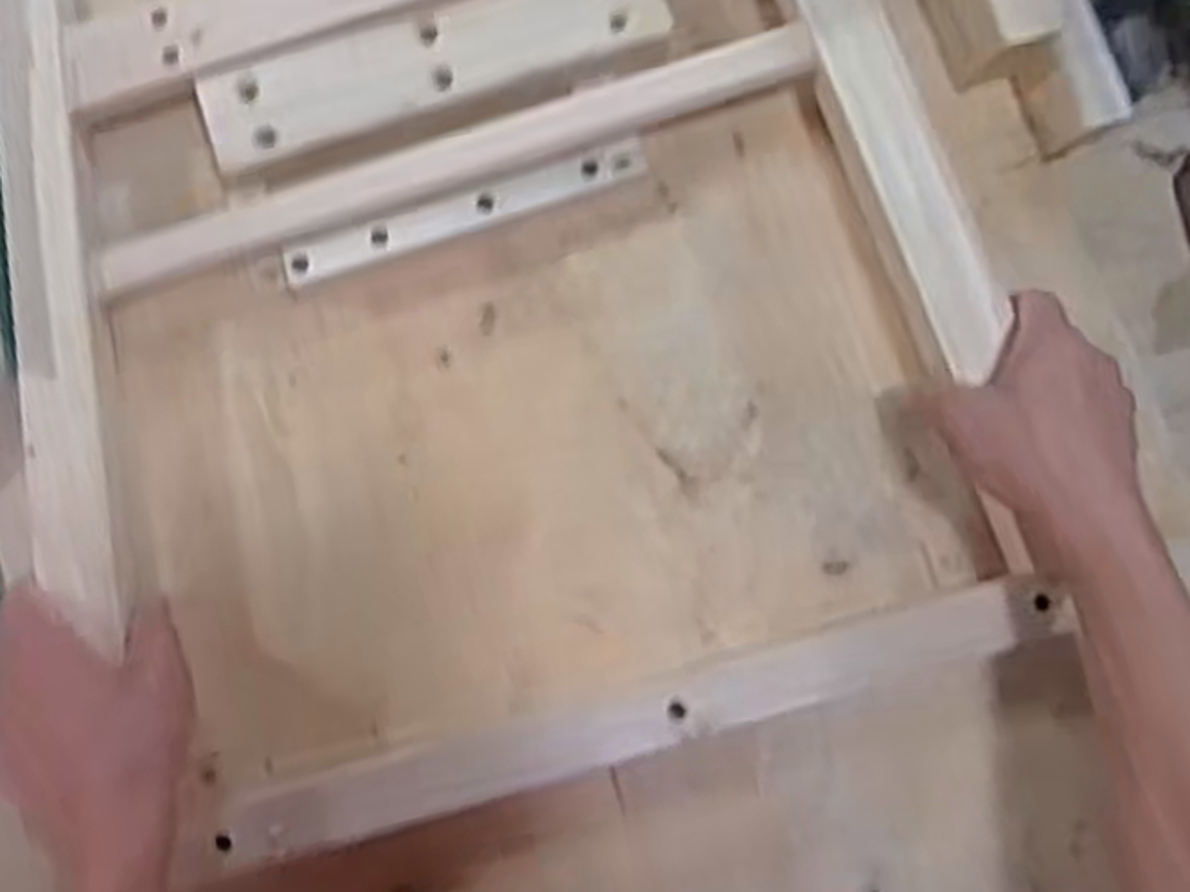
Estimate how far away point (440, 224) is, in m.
0.692
